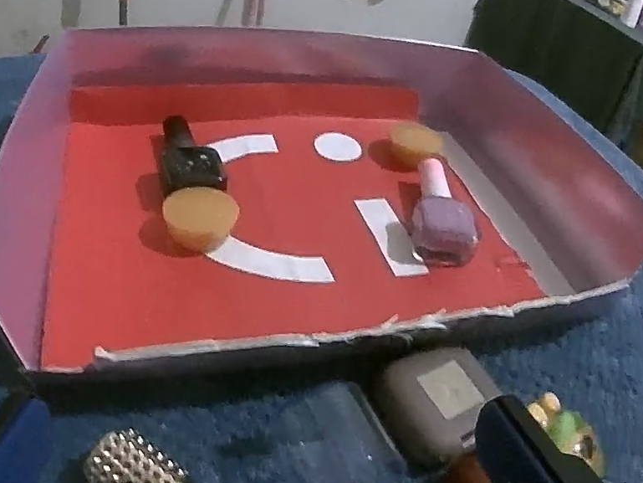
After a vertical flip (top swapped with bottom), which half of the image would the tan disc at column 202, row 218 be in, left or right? left
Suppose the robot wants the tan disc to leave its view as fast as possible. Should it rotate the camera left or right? right
